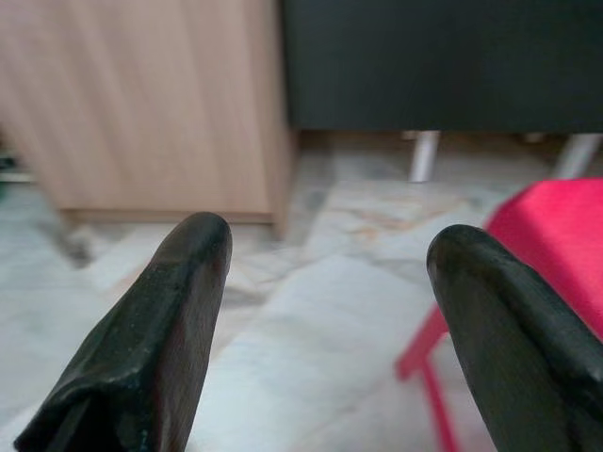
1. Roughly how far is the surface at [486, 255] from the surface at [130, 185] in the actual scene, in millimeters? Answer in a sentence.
I'd say 907 mm.
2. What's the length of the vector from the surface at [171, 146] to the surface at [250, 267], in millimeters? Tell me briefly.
roughly 319 mm
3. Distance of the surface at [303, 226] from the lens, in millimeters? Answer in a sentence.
The camera is 995 mm from the surface at [303, 226].
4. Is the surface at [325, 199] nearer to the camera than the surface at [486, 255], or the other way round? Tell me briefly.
The surface at [486, 255].
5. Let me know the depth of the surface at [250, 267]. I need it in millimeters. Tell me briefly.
Maybe 894 mm.
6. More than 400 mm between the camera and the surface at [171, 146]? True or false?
true
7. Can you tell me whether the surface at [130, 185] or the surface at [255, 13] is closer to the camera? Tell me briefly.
Closer: the surface at [255, 13]
